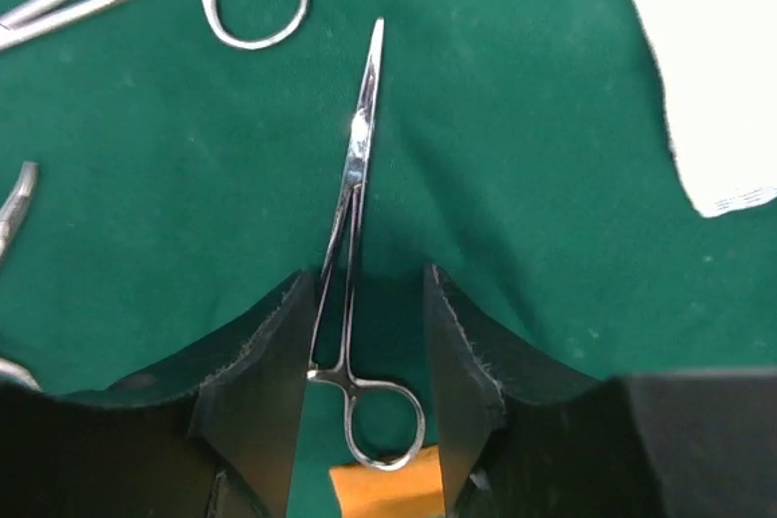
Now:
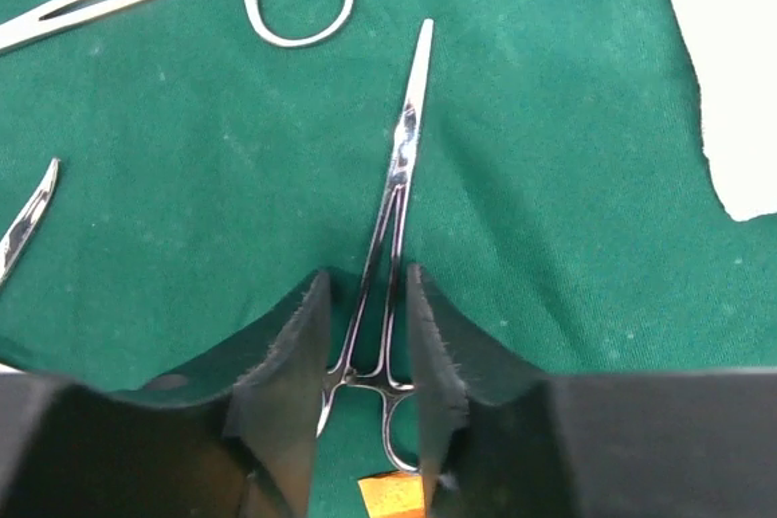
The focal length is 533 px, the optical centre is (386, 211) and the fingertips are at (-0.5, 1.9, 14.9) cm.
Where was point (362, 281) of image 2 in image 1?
[321, 278]
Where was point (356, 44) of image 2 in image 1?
[313, 45]
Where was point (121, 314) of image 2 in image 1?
[100, 311]
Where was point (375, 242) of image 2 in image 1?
[333, 240]
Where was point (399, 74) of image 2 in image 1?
[356, 73]
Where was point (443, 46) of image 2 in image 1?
[398, 44]
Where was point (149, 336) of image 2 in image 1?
[127, 332]
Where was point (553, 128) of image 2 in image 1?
[512, 124]
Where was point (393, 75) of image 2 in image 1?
[351, 75]
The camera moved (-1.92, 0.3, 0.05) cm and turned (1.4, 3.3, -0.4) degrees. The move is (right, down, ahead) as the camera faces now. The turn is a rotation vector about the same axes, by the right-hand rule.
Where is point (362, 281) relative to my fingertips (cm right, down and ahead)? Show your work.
Match in image 1: (321, 278)
Lens distortion: small
Without the rotation = (321, 278) rotated by (-1.4, -3.3, 0.4) degrees = (289, 291)
Shift in x = 289 - 362 = -73 px
Pixels from centre = 289 - 386 = -97 px
Depth = (focal length * move right - pixels from centre * move ahead) / shift = (533 * (-1.92) - (-97) * 0.05) / (-73) = (-1023.36 - (-4.85)) / (-73) = -1018.51 / (-73) = 14.0 cm
Right of the camera = (x - centre x) * depth / focal length = (362 - 386) * 14.0 / 533 = -0.6 cm
Down from the camera = (y - centre y) * depth / focal length = (281 - 211) * 14.0 / 533 = 1.8 cm
Offset = (right, down, depth) - fingertips = (-0.6, 1.8, 14.0) - (-0.5, 1.9, 14.9) = (-0.1, -0.1, -0.9) cm
Between the fingers? yes
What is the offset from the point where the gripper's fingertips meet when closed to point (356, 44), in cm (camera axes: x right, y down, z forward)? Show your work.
Match in image 1: (313, 45)
Lens distortion: small
Without the rotation = (313, 45) rotated by (-1.4, -3.3, 0.4) degrees = (283, 57)
Shift in x = 283 - 356 = -73 px
Pixels from centre = 283 - 386 = -103 px
Depth = (focal length * move right - pixels from centre * move ahead) / shift = (533 * (-1.92) - (-103) * 0.05) / (-73) = (-1023.36 - (-5.15)) / (-73) = -1018.21 / (-73) = 13.9 cm
Right of the camera = (x - centre x) * depth / focal length = (356 - 386) * 13.9 / 533 = -0.8 cm
Down from the camera = (y - centre y) * depth / focal length = (44 - 211) * 13.9 / 533 = -4.4 cm
Offset = (right, down, depth) - fingertips = (-0.8, -4.4, 13.9) - (-0.5, 1.9, 14.9) = (-0.3, -6.3, -1.0) cm
Between the fingers? no
